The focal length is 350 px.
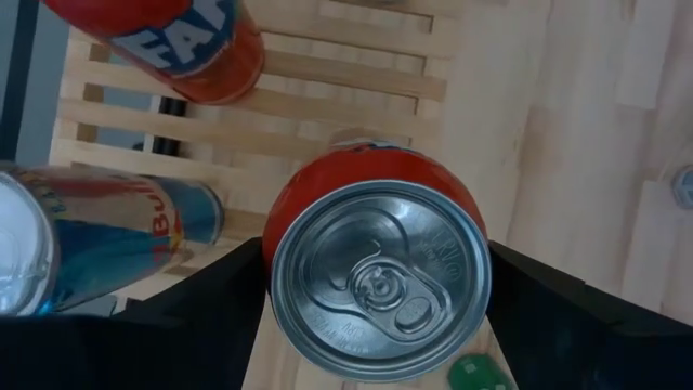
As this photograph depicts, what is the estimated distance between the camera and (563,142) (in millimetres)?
392

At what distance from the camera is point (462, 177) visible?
39.4 cm

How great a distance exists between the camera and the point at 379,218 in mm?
85

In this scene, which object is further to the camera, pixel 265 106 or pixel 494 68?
pixel 494 68

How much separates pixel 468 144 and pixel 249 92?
0.260 m

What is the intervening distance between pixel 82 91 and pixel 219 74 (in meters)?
0.119

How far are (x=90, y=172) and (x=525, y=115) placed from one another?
0.404 meters

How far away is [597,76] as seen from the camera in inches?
15.41

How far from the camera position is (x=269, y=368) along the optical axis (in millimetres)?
397

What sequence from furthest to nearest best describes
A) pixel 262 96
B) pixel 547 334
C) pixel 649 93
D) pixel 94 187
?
1. pixel 649 93
2. pixel 262 96
3. pixel 94 187
4. pixel 547 334

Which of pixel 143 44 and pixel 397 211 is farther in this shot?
pixel 143 44

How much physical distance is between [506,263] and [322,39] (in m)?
0.193

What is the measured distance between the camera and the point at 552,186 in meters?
0.393

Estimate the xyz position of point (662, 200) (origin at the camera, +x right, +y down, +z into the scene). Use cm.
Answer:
(35.4, 0.2, 39.2)

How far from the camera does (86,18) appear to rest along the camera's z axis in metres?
0.120

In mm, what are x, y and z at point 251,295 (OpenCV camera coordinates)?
(-24, 24, 85)

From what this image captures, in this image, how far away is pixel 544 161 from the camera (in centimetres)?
39.3

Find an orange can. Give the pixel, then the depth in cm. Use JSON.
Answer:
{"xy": [373, 275], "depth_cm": 8.7}
